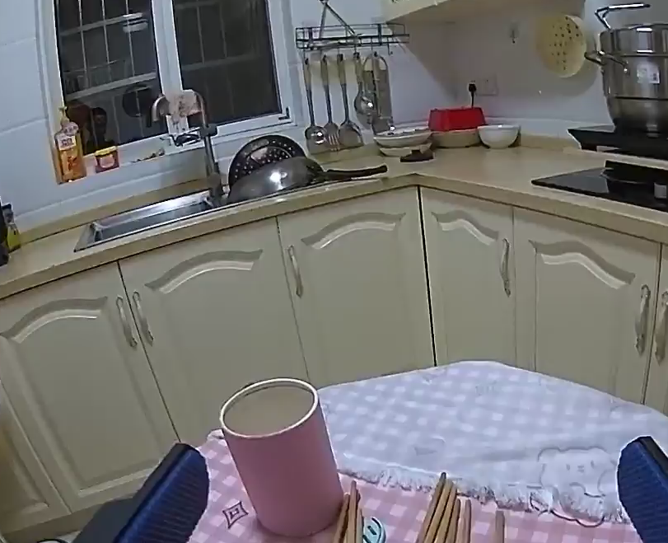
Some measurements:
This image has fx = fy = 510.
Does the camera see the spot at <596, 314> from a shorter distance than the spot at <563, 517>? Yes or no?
no
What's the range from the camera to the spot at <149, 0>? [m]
It's 1.6m away.
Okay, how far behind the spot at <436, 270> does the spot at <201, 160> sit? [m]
Estimated 0.3m.
